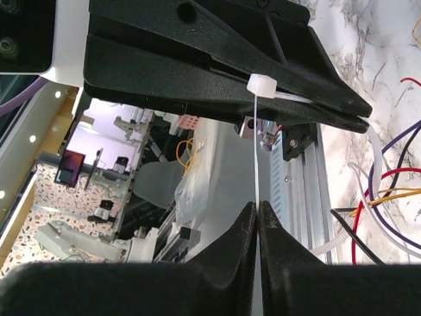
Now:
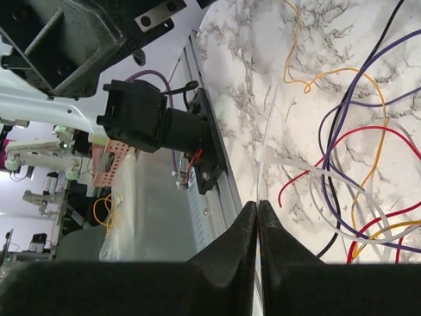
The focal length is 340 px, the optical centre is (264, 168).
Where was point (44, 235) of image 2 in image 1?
[126, 159]
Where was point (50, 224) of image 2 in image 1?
[132, 150]
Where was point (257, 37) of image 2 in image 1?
[379, 5]
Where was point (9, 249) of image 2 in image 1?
[98, 165]
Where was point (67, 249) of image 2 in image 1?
[145, 176]
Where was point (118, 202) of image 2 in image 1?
[199, 147]
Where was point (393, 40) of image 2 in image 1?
out of view
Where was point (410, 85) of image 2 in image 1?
out of view
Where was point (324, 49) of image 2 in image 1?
out of view
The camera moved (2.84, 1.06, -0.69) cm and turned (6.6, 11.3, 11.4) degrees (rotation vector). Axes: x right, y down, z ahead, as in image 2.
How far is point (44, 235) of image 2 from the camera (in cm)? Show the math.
Same point in image 1: (126, 159)
Lens distortion: small
With the camera's turn undone = (126, 159) rotated by (-6.6, -11.3, -11.4) degrees = (44, 237)
Disparity in y = 237 − 235 = 2 px, too small to triangulate
Estimated depth ≈ 324.0 cm
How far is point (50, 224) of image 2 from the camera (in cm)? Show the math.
Same point in image 1: (132, 150)
Lens distortion: small
With the camera's turn undone = (132, 150) rotated by (-6.6, -11.3, -11.4) degrees = (50, 226)
Disparity in y = 226 − 224 = 2 px, too small to triangulate
Estimated depth ≈ 335.2 cm
